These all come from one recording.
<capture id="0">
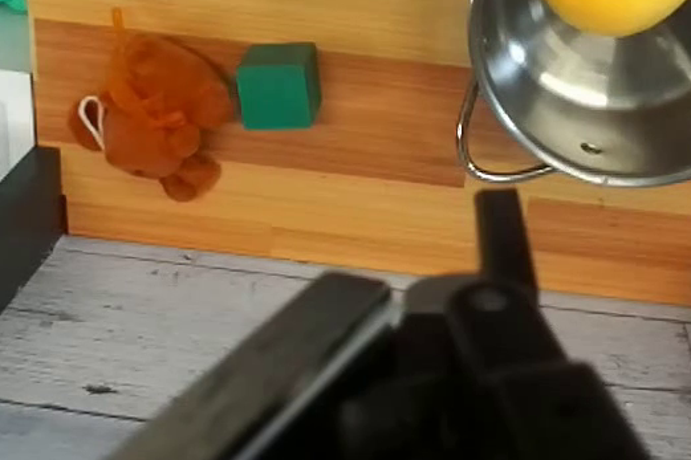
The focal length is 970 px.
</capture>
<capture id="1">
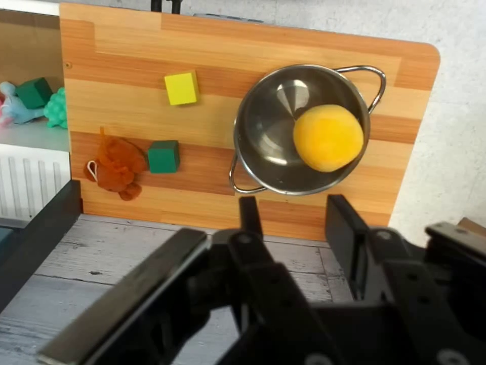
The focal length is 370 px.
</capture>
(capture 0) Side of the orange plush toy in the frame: left.
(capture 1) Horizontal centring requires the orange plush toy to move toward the right.
